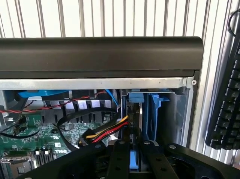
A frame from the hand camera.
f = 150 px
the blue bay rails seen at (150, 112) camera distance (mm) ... 209
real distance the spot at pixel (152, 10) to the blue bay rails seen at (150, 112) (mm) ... 198
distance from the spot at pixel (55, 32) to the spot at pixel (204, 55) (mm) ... 307
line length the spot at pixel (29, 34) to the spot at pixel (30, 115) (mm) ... 166
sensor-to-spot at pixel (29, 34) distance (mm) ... 289
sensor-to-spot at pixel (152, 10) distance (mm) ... 279
